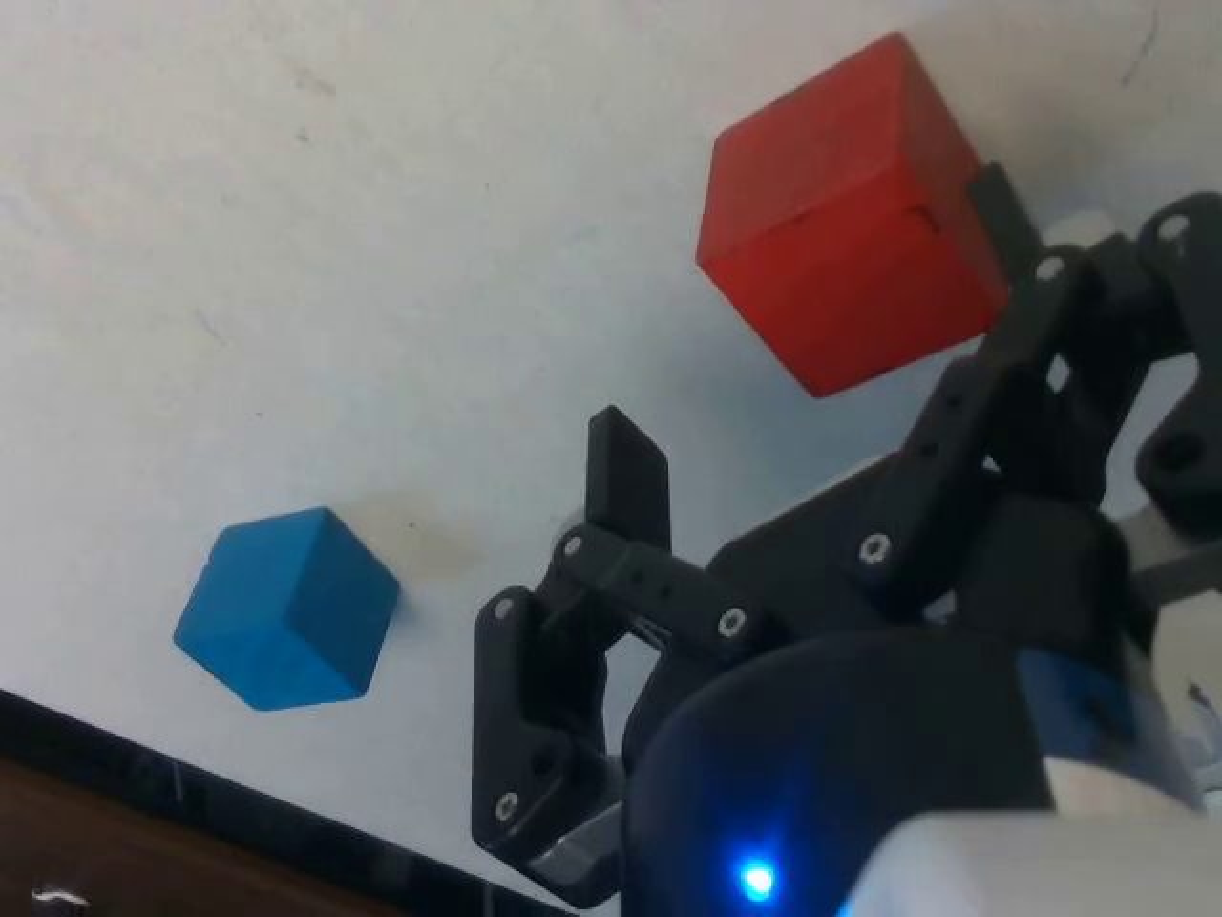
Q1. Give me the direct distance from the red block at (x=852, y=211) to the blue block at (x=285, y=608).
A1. 23.8 cm.

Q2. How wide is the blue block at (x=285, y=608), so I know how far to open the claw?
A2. 6.8 cm.

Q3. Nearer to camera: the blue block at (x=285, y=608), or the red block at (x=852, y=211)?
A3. The red block.

